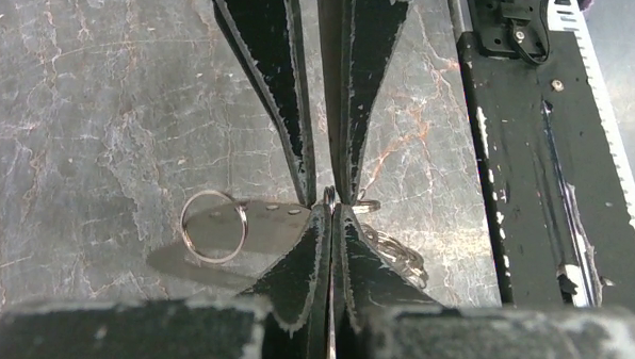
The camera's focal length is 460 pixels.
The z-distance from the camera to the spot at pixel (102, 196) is 31.7cm.
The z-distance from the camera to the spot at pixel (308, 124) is 13.0cm.
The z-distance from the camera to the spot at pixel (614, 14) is 43.2cm.
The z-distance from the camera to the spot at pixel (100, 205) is 31.5cm.
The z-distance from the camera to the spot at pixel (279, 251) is 31.8cm.
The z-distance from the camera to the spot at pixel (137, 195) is 32.0cm.
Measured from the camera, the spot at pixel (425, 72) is 38.3cm away.
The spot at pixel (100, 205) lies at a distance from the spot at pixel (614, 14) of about 48.7cm.
